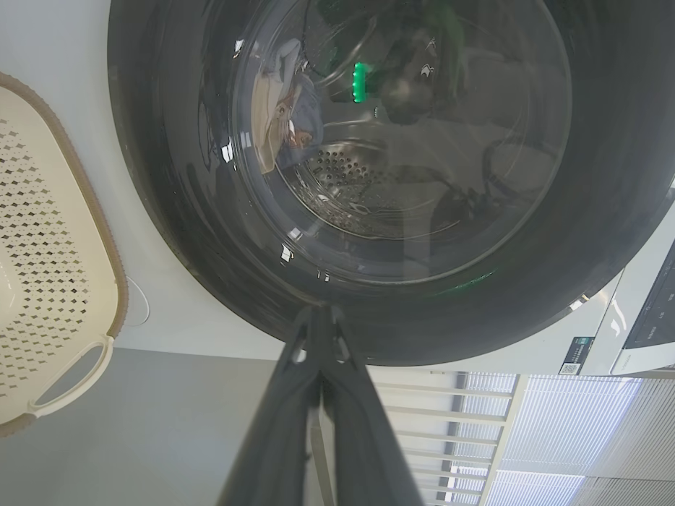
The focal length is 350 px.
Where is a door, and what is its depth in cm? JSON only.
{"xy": [627, 217], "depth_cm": 26.7}
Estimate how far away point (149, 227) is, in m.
0.407
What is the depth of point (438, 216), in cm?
36.7
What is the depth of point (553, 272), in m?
0.316
